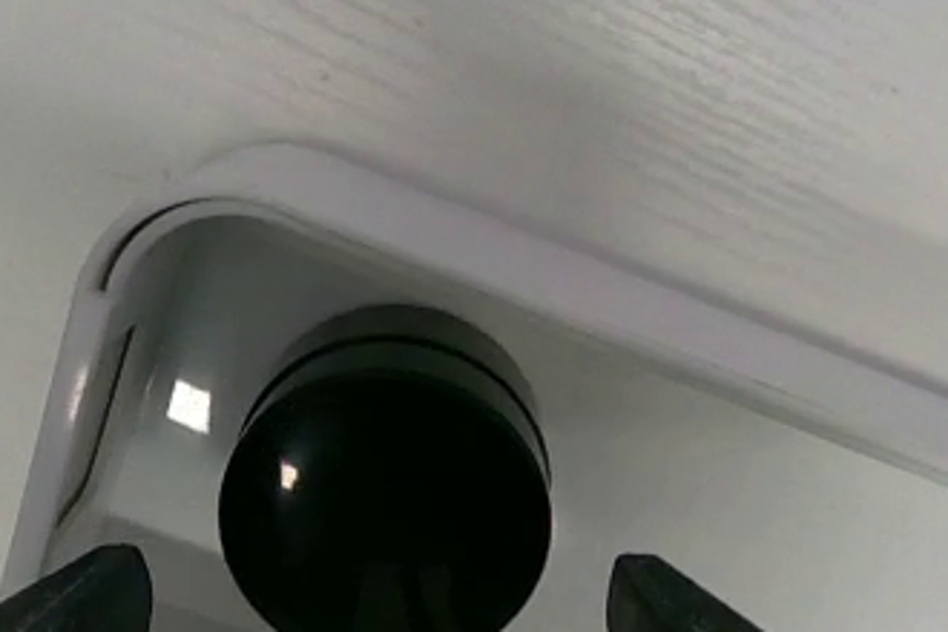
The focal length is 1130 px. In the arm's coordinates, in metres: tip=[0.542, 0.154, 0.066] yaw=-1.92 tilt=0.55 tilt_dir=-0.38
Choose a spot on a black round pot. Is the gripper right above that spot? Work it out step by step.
Black round pot: pixel (389, 475)
Going straight down, the gripper lands at: (378, 565)
Gap right in the picture ~ 0.002 m
Gap up in the picture ~ 0.013 m
Picture right, in the arm's axes = (cos(yaw), sin(yaw)) = (cos(-1.92), sin(-1.92)) = (-0.342, -0.940)
Picture up, in the arm's axes = (-sin(yaw), cos(yaw)) = (0.940, -0.342)
Move = gap right * picture right + gap up * picture up = 0.002 * (-0.342, -0.940) + 0.013 * (0.940, -0.342) = (0.012, -0.006) m
Target = tip + move = (0.542, 0.154) + (0.012, -0.006) = (0.554, 0.148) m
Distance to move = sqrt(0.012**2 + (-0.006)**2) = 0.013 m
Lined up (within 0.02 m)? 0.013 < 0.02, so yes
